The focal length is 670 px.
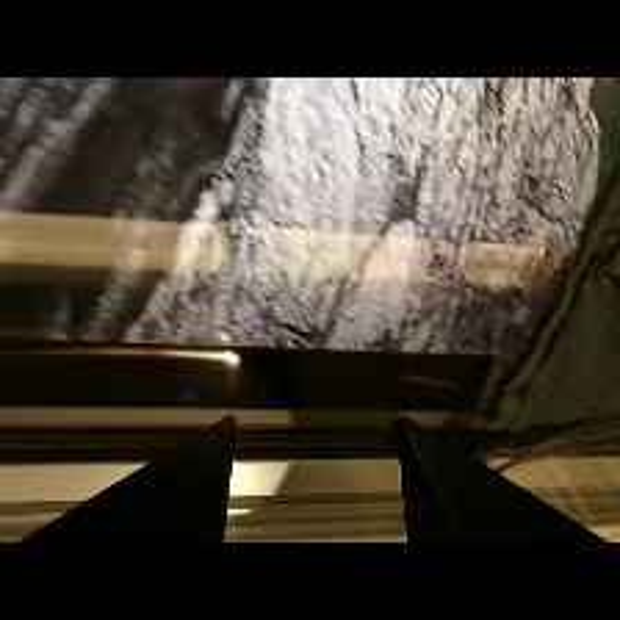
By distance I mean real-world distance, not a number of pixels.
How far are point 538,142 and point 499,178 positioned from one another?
0.022 m

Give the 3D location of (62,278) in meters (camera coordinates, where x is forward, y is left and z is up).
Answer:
(0.305, 0.104, 0.020)

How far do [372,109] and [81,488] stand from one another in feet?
0.816

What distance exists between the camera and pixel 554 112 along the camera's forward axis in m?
0.294

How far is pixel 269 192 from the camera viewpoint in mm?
296

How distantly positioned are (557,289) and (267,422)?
16.5 cm

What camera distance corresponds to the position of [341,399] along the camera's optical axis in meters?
0.354

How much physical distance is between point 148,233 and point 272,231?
0.056 m

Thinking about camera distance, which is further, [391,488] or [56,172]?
[391,488]

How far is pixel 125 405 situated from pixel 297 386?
3.50 inches

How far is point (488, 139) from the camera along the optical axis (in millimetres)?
296

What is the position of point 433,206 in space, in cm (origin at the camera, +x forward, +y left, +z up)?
(30.7, -6.7, 5.3)

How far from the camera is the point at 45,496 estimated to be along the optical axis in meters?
0.364

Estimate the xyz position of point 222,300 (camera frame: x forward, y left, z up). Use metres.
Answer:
(0.319, 0.032, 0.010)

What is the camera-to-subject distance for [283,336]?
332 mm

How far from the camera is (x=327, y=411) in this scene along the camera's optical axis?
357 millimetres

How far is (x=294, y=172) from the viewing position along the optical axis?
0.293 metres

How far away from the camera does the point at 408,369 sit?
350 mm

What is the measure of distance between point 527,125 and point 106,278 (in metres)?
0.202
